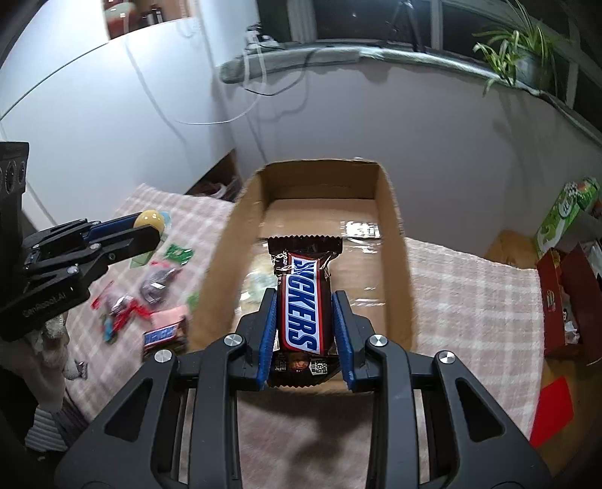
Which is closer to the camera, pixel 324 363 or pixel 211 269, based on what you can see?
pixel 324 363

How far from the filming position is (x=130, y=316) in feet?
0.769

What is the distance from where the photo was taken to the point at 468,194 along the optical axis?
1.727 ft

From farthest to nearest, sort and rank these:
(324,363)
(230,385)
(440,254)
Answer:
1. (440,254)
2. (324,363)
3. (230,385)

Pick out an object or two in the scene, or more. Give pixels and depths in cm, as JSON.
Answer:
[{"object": "jelly cup", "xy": [150, 219], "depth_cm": 13.6}]

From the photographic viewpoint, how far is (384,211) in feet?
0.845

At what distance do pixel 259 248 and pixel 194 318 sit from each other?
5.10 inches

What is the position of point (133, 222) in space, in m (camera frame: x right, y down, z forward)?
(-0.129, -0.011, 0.143)

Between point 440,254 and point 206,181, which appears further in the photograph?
point 206,181

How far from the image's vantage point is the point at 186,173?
612mm

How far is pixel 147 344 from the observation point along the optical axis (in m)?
0.193

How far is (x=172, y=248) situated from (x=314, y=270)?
10.52 inches

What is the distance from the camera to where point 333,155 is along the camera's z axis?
25.35 inches

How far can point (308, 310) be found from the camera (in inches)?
4.24

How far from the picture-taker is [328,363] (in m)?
0.098

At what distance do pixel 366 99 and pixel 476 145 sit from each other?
0.300m

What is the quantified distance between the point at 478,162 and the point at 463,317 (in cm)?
47.5

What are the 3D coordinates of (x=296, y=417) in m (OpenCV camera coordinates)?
(-0.005, 0.156, 0.157)
